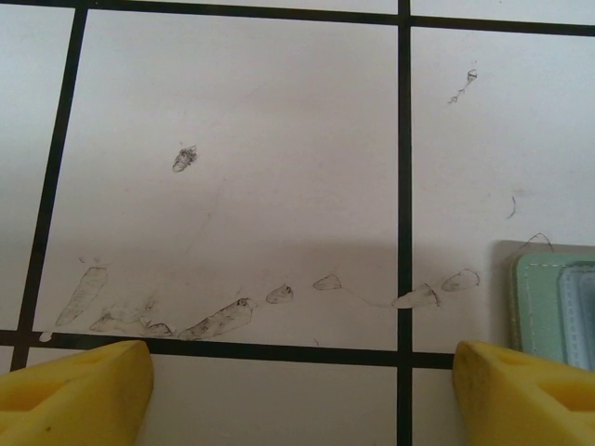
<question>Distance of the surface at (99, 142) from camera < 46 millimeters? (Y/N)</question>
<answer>N</answer>
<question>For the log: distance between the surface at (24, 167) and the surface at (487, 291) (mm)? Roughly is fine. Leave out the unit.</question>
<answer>133</answer>
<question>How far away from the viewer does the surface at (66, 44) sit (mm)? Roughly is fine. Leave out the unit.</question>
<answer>111</answer>
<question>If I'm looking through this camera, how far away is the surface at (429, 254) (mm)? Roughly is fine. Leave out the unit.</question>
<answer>100</answer>
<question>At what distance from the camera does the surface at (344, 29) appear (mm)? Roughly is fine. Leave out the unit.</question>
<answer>112</answer>
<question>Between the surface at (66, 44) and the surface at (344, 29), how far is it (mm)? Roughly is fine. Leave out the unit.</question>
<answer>85</answer>
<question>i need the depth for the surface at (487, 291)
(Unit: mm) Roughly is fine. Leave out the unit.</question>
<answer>99</answer>
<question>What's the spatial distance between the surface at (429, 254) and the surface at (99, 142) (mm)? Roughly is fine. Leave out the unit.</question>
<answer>99</answer>
